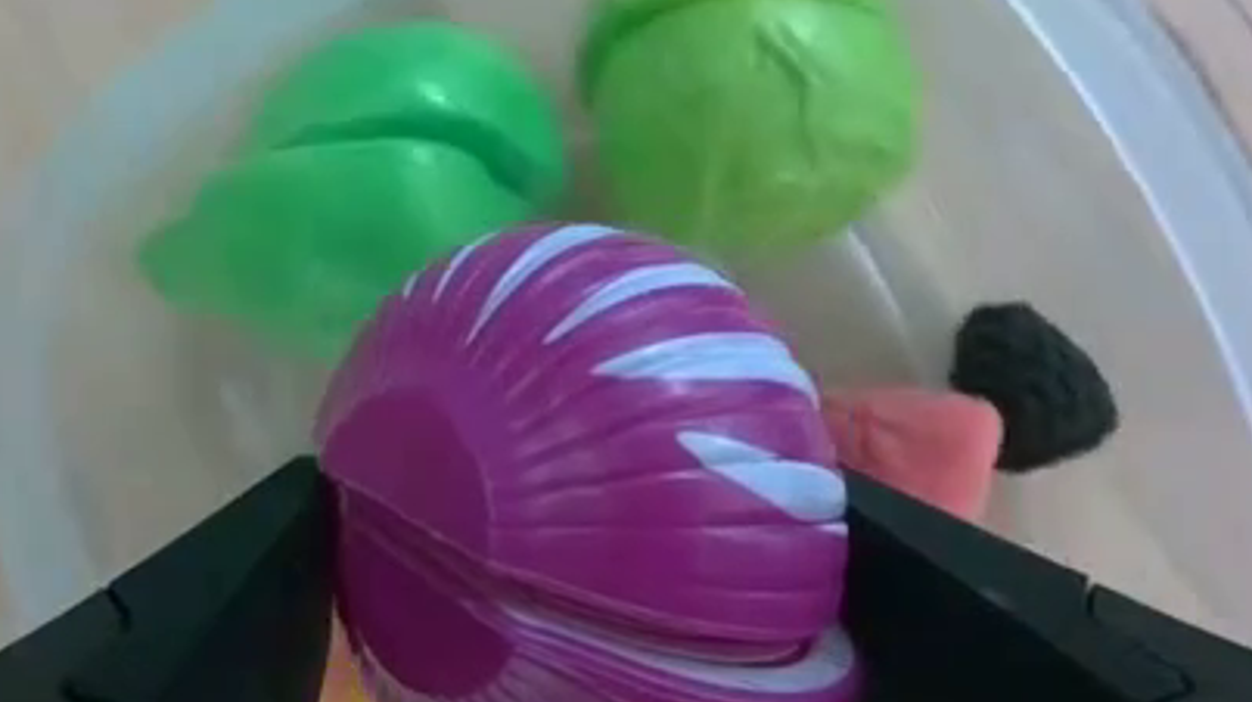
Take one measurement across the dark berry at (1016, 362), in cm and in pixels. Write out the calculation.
True size ~ 2.8 cm
Edges: (985, 306), (1071, 457)
Apparent size = sqrt((1071 - 985)**2 + (457 - 306)**2) = 174 px
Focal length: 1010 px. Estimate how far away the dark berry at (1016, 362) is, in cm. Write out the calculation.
Depth = focal length * true size / apparent size = 1010 * 2.8 / 174 = 16.3 cm
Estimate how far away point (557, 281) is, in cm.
8.8
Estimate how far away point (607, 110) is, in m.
0.147
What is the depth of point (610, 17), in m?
0.148
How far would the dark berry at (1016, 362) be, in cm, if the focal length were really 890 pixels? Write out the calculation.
Depth = focal length * true size / apparent size = 890 * 2.8 / 174 = 14.3 cm
